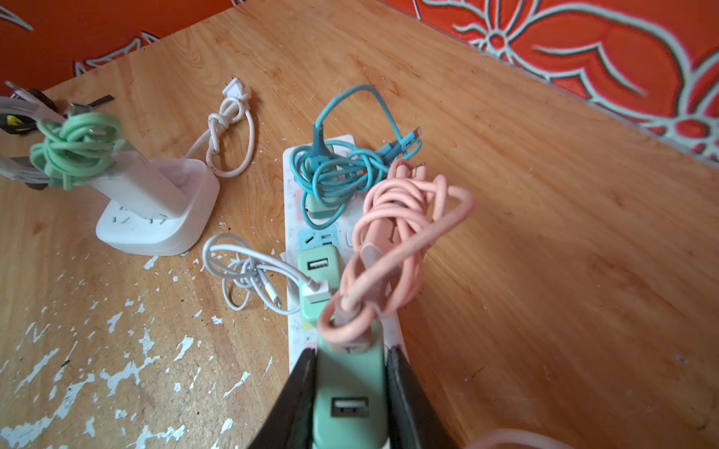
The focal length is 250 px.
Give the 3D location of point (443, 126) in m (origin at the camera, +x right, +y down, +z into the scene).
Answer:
(0.109, -0.100, 0.297)

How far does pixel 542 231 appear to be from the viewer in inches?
8.72

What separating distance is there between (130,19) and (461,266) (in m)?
0.739

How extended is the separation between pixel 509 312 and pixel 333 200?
15.6 cm

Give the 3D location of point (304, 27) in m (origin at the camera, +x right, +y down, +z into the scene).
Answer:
(-0.085, -0.325, 0.460)

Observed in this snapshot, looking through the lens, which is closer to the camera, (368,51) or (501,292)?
(501,292)

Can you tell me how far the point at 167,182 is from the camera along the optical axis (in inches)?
8.91

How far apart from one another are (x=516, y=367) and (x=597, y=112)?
0.282 meters

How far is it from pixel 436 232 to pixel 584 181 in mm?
252

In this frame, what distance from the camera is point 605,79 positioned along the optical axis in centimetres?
29.0

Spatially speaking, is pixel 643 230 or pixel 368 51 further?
pixel 368 51

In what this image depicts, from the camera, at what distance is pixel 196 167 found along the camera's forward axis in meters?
0.271

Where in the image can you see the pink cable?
(392,233)

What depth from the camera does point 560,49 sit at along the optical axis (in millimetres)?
310

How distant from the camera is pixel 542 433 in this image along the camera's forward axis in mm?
154

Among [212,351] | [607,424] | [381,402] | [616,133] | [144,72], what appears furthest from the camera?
[144,72]

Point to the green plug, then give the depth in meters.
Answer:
[350, 408], 0.076 meters

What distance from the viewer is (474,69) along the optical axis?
1.123 ft

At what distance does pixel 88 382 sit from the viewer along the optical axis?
20.6 centimetres
